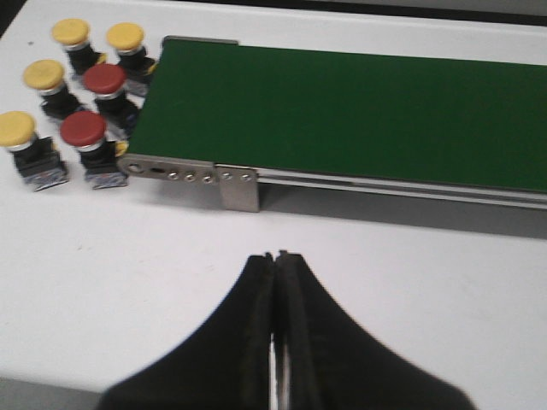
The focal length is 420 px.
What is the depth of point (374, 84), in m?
0.391
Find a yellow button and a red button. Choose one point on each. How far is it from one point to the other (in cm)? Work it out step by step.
Yellow button: at (124, 36), depth ≈ 42.1 cm
Red button: at (103, 79), depth ≈ 38.6 cm
Offset in the image plane ≈ 5.2 cm
Depth offset = 42.1 - 38.6 = 3.5 cm
Distance = √(offset in the image plane² + depth offset²) = √(5.2² + 3.5²) = 6.3 cm
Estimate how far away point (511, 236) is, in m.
0.382
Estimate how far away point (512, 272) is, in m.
0.362
